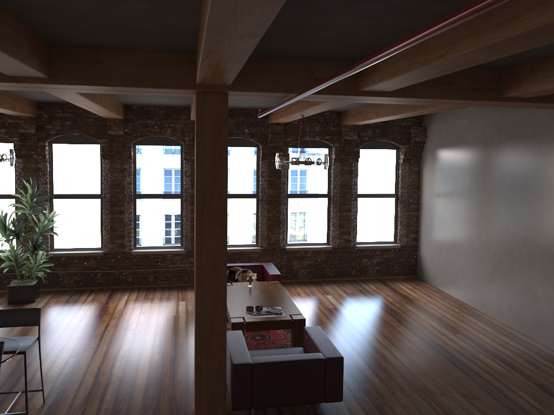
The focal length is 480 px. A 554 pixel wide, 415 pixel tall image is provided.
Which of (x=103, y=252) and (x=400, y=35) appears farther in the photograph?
(x=103, y=252)

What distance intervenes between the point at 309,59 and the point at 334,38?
798 millimetres

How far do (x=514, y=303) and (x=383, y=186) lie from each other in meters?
3.62

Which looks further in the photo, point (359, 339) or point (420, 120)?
point (420, 120)

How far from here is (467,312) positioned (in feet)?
25.7

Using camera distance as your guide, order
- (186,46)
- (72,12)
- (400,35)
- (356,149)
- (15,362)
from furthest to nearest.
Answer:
1. (356,149)
2. (15,362)
3. (186,46)
4. (400,35)
5. (72,12)

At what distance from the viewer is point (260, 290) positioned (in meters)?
6.97

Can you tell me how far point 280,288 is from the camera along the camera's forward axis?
7.07 m

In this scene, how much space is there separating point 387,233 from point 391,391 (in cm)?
515

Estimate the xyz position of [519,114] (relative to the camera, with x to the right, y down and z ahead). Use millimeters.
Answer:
(3524, -1028, 6976)

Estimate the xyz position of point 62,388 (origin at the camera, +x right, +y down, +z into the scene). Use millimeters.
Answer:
(-2290, 2174, 5116)

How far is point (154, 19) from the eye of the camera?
10.1 feet

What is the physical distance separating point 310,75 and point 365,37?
94cm

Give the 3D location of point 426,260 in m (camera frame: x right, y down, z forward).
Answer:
(3.01, 1.52, 9.66)

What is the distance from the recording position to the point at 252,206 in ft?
31.1

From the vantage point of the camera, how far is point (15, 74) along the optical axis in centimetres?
371

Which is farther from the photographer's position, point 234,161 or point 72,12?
point 234,161

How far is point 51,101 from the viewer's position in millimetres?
8345

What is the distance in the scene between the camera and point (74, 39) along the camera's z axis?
368cm

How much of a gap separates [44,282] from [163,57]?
19.7 ft

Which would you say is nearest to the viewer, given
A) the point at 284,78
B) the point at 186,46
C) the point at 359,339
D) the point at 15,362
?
the point at 186,46

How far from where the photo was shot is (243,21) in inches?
84.4

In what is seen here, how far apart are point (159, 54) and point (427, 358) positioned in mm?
4786
